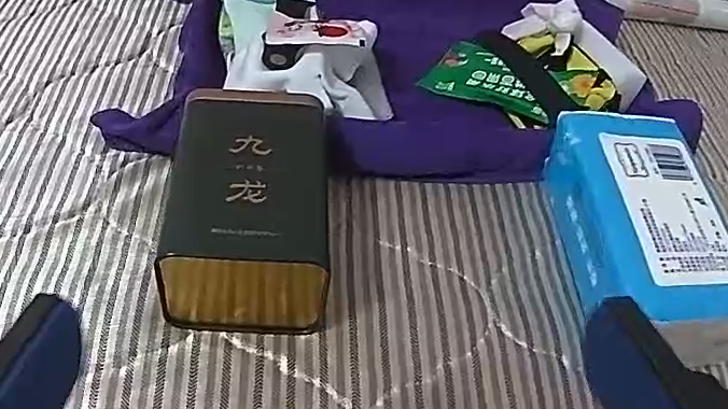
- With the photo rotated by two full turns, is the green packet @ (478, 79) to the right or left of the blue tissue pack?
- Left.
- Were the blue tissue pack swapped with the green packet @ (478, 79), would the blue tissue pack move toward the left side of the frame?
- Yes.
